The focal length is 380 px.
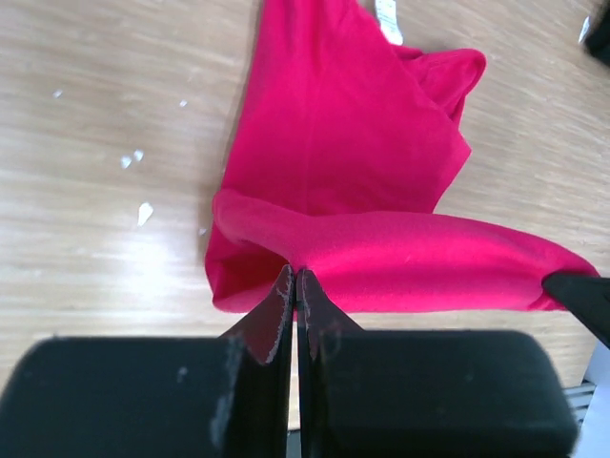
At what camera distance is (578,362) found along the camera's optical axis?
2.093 feet

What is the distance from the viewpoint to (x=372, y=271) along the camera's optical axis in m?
0.192

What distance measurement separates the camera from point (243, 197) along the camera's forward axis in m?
0.279

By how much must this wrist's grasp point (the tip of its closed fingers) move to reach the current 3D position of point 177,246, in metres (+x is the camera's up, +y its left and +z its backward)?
(0.005, 0.102, -0.159)

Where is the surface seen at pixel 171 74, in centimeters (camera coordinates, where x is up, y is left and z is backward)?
(11.5, 10.0, -27.5)

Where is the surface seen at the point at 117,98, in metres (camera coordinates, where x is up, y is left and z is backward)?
(0.094, 0.134, -0.264)

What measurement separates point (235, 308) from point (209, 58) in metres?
0.195

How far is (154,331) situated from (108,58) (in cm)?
21.4

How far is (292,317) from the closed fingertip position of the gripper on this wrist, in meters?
0.055

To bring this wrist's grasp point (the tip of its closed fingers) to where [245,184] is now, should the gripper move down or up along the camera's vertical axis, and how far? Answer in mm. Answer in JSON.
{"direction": "up", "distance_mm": 57}

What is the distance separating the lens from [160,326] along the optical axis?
319 mm

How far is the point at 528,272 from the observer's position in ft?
0.860

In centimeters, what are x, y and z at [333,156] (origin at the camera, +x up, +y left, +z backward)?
(6.8, -2.5, -34.2)

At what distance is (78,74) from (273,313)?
248 millimetres

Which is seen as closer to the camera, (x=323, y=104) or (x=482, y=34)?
(x=323, y=104)

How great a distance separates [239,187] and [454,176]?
0.765 feet

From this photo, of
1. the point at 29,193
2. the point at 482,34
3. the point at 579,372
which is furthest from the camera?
the point at 579,372

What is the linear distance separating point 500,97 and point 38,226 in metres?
0.460

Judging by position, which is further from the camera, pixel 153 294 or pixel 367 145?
pixel 367 145

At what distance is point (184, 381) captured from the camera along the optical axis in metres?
0.032

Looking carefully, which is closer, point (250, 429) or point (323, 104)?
point (250, 429)

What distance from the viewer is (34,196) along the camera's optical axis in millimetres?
258

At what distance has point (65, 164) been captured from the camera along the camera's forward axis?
26.1 centimetres

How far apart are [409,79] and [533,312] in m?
0.407

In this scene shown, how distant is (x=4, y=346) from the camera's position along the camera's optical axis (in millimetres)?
273

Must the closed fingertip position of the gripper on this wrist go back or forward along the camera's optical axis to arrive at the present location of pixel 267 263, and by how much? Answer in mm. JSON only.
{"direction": "forward", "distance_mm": 165}

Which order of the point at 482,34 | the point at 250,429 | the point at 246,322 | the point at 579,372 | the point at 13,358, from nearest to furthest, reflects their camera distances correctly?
the point at 250,429
the point at 246,322
the point at 13,358
the point at 482,34
the point at 579,372
